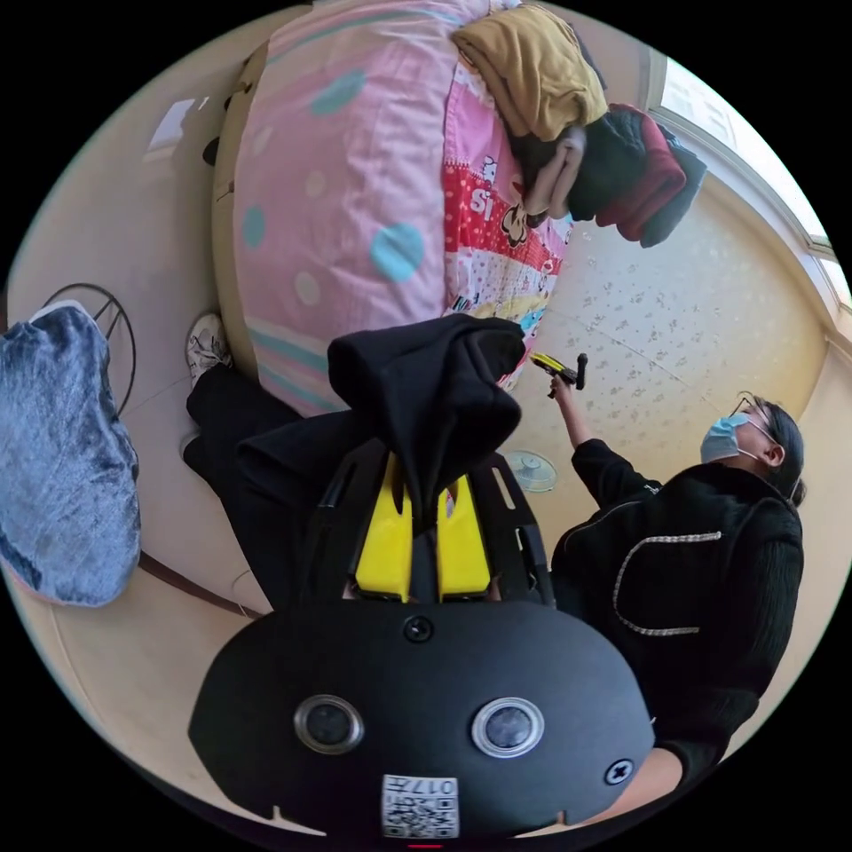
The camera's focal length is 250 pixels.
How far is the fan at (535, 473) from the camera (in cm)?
186.7
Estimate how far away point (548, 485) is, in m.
1.71
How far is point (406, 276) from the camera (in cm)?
31.1
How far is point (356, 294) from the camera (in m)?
0.31
